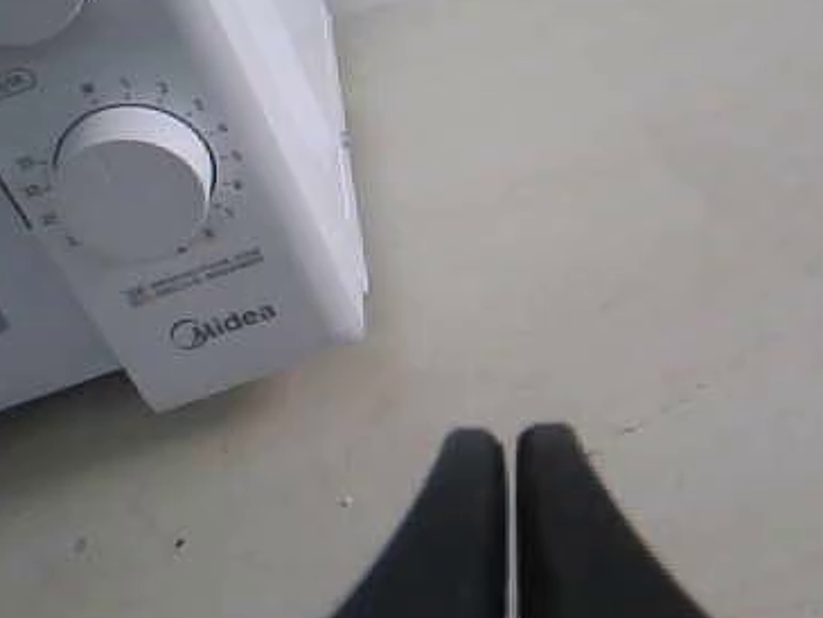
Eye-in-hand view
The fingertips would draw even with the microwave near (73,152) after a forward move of 8.1in.
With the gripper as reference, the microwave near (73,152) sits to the left.
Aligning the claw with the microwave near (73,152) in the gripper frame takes 4.8in to the left and 1.0in down.
